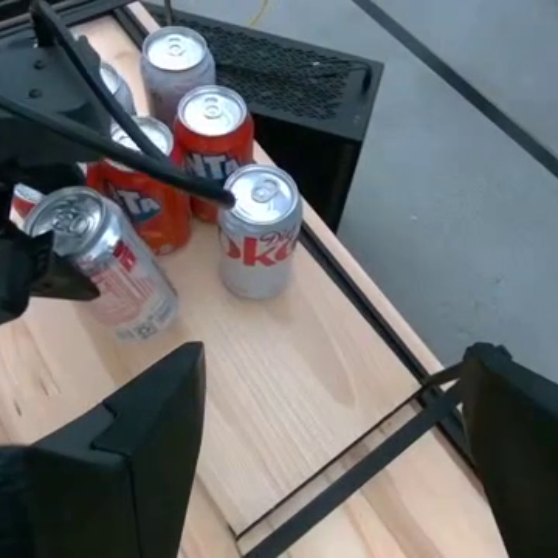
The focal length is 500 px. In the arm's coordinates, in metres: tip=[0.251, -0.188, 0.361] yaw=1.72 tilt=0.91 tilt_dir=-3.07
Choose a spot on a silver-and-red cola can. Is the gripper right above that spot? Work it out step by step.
Silver-and-red cola can: at (253, 233)
Going straight down, the gripper lands at: (267, 526)
Offset right in the picture ~ -0.022 m
Offset up in the picture ~ 0.184 m
Picture right, in the arm's axes = (cos(yaw), sin(yaw)) = (cos(1.72), sin(1.72)) = (-0.149, 0.989)
Picture up, in the arm's axes = (-sin(yaw), cos(yaw)) = (-0.989, -0.149)
Move = offset right * picture right + offset up * picture up = -0.022 * (-0.149, 0.989) + 0.184 * (-0.989, -0.149) = (-0.179, -0.049) m
Target = tip + move = (0.251, -0.188) + (-0.179, -0.049) = (0.072, -0.237) m
Distance to move = sqrt((-0.179)**2 + (-0.049)**2) = 0.186 m
Lined up (within 0.02 m)? 0.186 >= 0.02, so no
